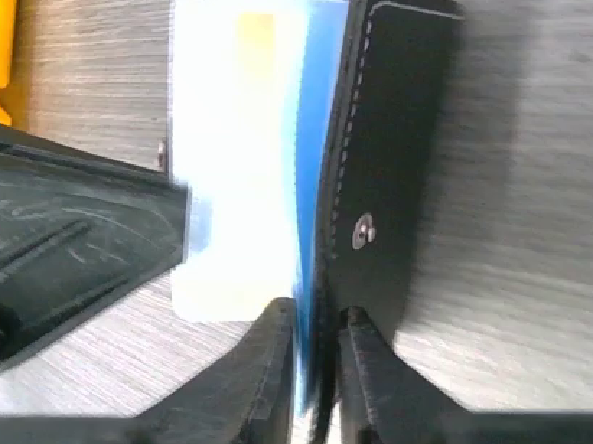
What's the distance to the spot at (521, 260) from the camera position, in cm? 16.9 centimetres
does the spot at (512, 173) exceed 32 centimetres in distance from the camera no
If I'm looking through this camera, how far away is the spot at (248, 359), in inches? 4.1 inches
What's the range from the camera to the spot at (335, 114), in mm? 132 millimetres
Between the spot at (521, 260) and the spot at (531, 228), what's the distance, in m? 0.010 metres
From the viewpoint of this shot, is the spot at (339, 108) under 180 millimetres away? yes
